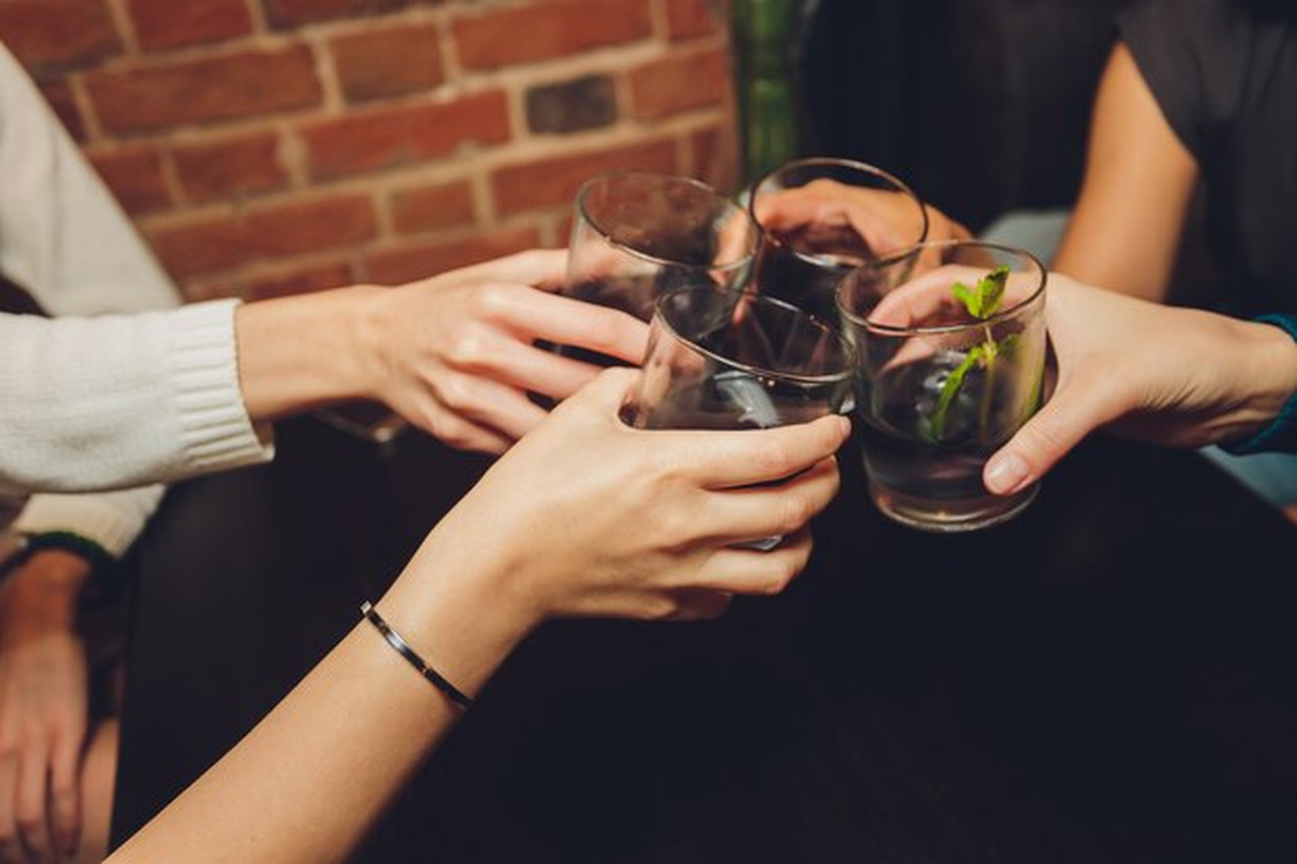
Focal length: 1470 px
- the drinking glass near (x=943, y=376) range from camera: 50 cm
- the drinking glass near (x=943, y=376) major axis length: 10 cm
